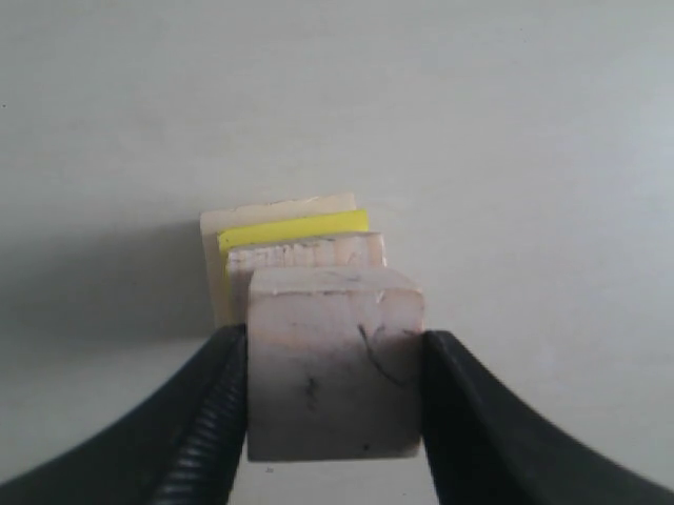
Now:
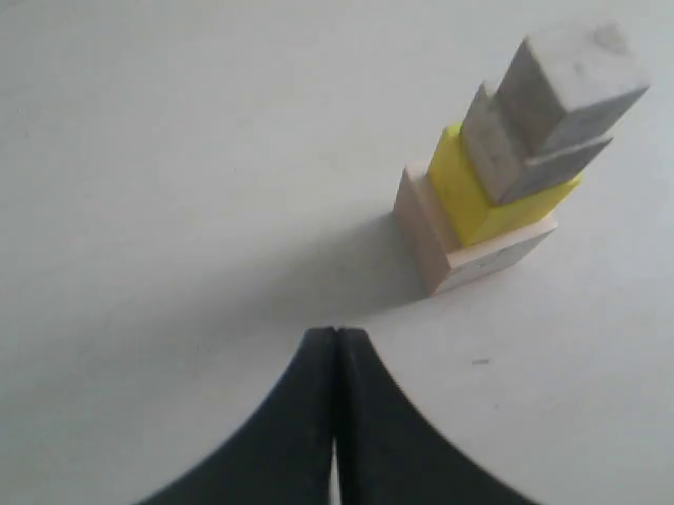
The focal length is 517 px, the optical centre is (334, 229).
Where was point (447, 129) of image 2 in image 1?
[221, 234]
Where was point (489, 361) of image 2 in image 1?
hidden
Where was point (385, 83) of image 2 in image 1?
[253, 22]
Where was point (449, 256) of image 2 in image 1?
hidden
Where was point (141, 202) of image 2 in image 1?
out of view
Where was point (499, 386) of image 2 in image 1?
hidden
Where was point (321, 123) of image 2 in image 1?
[144, 60]
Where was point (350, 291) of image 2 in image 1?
[128, 312]
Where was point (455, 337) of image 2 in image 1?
hidden
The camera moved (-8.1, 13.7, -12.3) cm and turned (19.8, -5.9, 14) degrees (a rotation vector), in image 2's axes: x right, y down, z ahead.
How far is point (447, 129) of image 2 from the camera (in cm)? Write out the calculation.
Same point in image 1: (221, 234)
Lens distortion: small
Corrected for the turn = (221, 234) rotated by (-19.8, 5.9, -14) degrees = (297, 441)
Shift in y = 441 - 129 = 312 px
Pixels from centre = 441 - 229 = 212 px
Depth = (focal length × move down - pixels from centre × move ahead) / shift = (517 × 13.7 - 212 × (-12.3)) / 312 = (7082.9 - (-2607.6)) / 312 = 9690.5 / 312 = 31.1 cm
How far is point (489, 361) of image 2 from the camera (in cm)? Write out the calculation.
Same point in image 1: hidden, so can't triangulate
Estimated depth ≈ 40.3 cm
